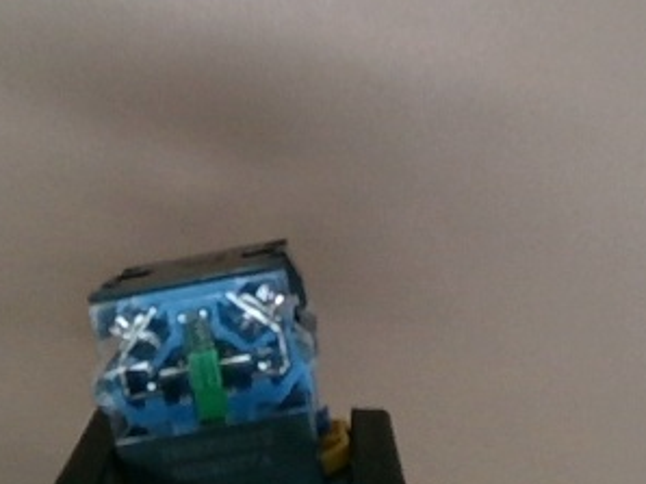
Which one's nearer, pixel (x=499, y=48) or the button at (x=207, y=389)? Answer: The button at (x=207, y=389).
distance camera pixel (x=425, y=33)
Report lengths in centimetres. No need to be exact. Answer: 33 cm.
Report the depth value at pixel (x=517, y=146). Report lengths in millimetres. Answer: 348 mm.
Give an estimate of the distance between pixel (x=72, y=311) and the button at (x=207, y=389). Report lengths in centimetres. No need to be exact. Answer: 23 cm.
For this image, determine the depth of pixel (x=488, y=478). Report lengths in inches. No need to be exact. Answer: 15 in.
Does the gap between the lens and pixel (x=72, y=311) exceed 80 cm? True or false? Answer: False.
